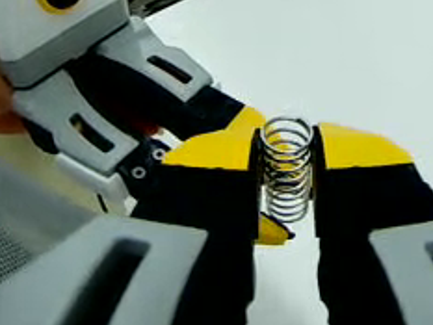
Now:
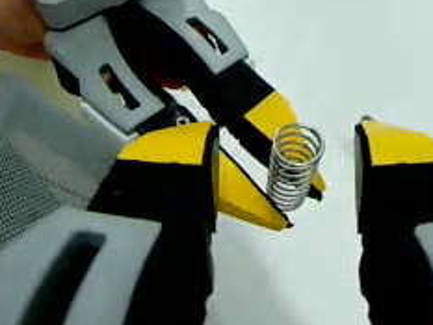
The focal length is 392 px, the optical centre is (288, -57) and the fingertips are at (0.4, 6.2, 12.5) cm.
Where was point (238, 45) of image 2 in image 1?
[201, 72]
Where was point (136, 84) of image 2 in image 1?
[108, 127]
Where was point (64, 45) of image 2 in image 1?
[31, 102]
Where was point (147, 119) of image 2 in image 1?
[124, 158]
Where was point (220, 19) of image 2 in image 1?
[178, 53]
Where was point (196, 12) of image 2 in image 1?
[154, 51]
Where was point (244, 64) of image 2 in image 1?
[210, 88]
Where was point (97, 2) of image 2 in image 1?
[57, 56]
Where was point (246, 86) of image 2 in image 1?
[216, 107]
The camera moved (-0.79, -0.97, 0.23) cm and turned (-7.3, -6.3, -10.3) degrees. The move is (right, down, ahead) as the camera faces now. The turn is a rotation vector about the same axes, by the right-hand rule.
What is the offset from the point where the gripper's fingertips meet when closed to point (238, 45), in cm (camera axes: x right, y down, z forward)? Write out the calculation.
In image 1: (201, 72)
Lens distortion: too large to triangulate
Depth by eye: about 17.8 cm
Right of the camera: about -2.3 cm
Down from the camera: about 4.8 cm
Offset = (right, down, depth) - fingertips = (-2.3, 4.8, 17.8) - (0.4, 6.2, 12.5) = (-2.7, -1.4, 5.3) cm
Between the fingers? no
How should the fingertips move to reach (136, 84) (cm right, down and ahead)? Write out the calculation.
In image 1: (108, 127)
Lens distortion: too large to triangulate
Depth by eye: about 15.0 cm
Right of the camera: about -6.5 cm
Down from the camera: about 6.0 cm
Offset = (right, down, depth) - fingertips = (-6.5, 6.0, 15.0) - (0.4, 6.2, 12.5) = (-6.9, -0.2, 2.5) cm
Between the fingers? no
